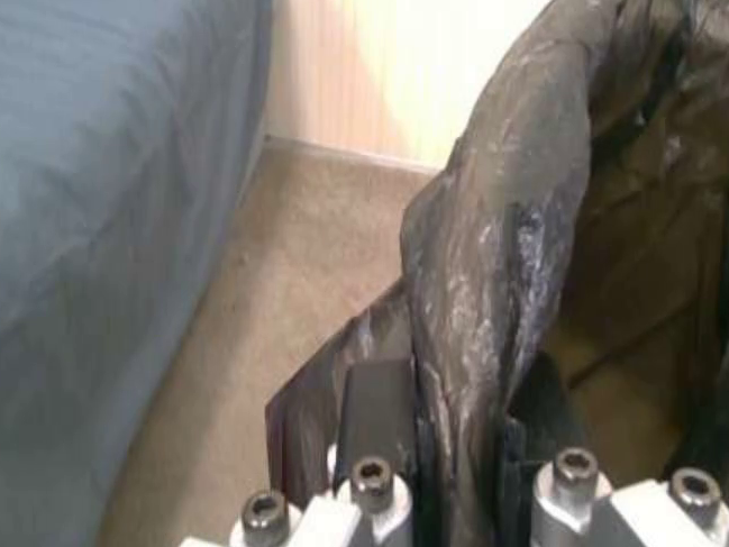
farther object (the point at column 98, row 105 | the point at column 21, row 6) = The point at column 21, row 6
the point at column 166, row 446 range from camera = 58 centimetres
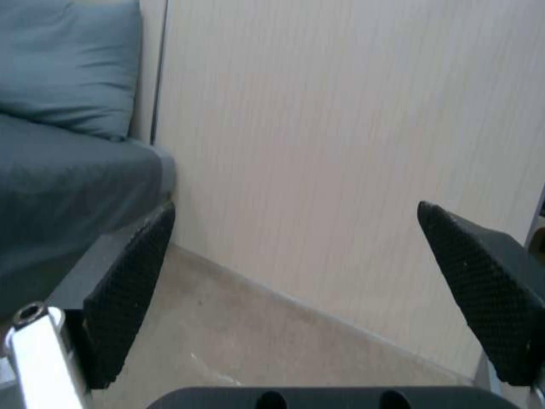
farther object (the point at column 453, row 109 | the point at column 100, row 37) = The point at column 100, row 37
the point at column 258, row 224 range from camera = 109 centimetres
